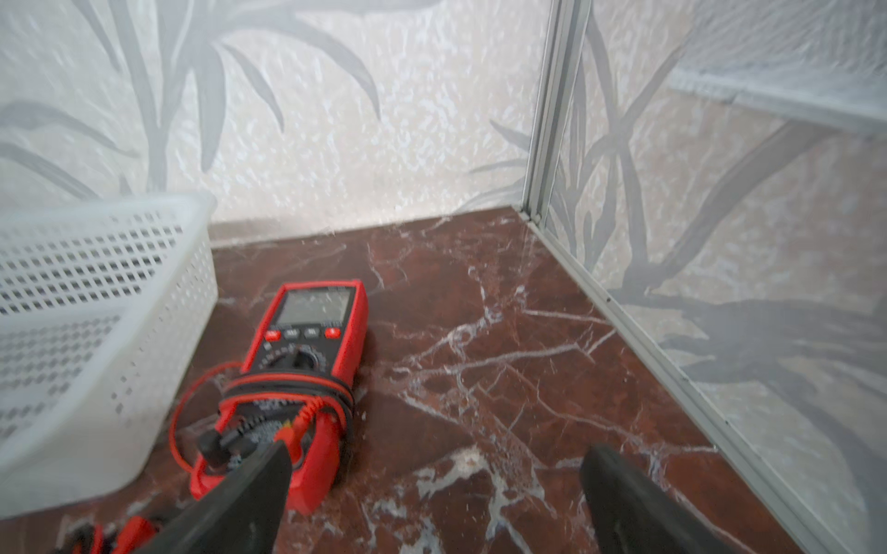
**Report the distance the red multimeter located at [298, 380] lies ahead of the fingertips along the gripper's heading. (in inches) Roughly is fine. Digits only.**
4

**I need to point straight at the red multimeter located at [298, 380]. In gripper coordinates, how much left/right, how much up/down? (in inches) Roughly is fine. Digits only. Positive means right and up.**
-3, -2

